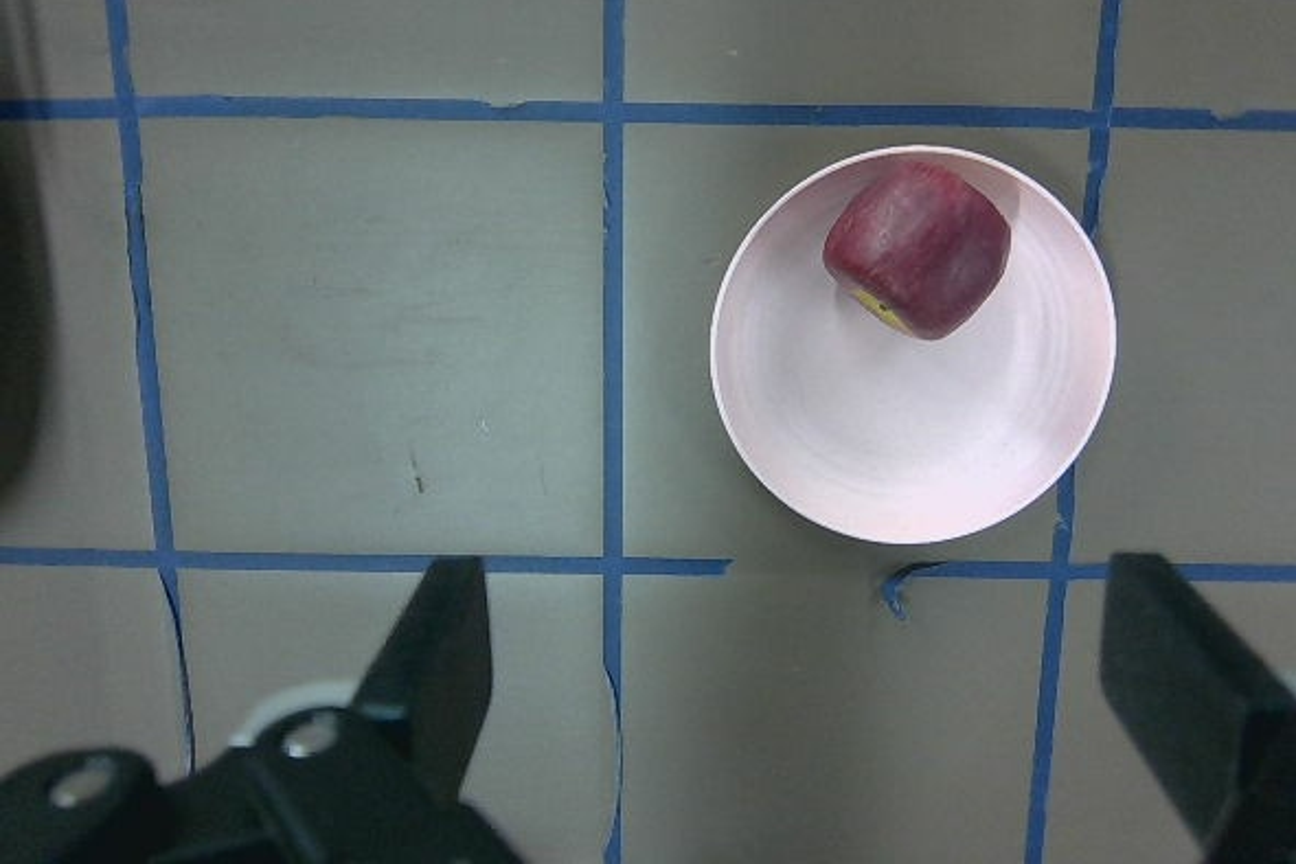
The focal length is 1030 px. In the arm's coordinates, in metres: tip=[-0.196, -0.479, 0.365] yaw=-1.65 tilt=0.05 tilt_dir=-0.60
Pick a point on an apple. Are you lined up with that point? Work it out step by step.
Apple: at (917, 244)
Going straight down, the gripper lands at: (744, 296)
Gap right in the image ~ 0.073 m
Gap up in the image ~ 0.028 m
Image right, in the arm's axes = (cos(yaw), sin(yaw)) = (cos(-1.65), sin(-1.65)) = (-0.079, -0.997)
Image up, in the arm's axes = (-sin(yaw), cos(yaw)) = (0.997, -0.079)
Move = gap right * image right + gap up * image up = 0.073 * (-0.079, -0.997) + 0.028 * (0.997, -0.079) = (0.022, -0.075) m
Goal = tip + move = (-0.196, -0.479) + (0.022, -0.075) = (-0.174, -0.554) m
Distance to move = sqrt(0.022**2 + (-0.075)**2) = 0.078 m
Lined up (within 0.02 m)? 0.078 >= 0.02, so no
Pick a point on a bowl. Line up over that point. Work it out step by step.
Bowl: at (893, 437)
Going straight down, the gripper lands at: (744, 296)
Gap right in the image ~ 0.075 m
Gap up in the image ~ -0.076 m
Image right, in the arm's axes = (cos(yaw), sin(yaw)) = (cos(-1.65), sin(-1.65)) = (-0.079, -0.997)
Image up, in the arm's axes = (-sin(yaw), cos(yaw)) = (0.997, -0.079)
Move = gap right * image right + gap up * image up = 0.075 * (-0.079, -0.997) + (-0.076) * (0.997, -0.079) = (-0.082, -0.069) m
Goal = tip + move = (-0.196, -0.479) + (-0.082, -0.069) = (-0.278, -0.548) m
Distance to move = sqrt((-0.082)**2 + (-0.069)**2) = 0.107 m
Already lined up (within 0.02 m)? 0.107 >= 0.02, so no
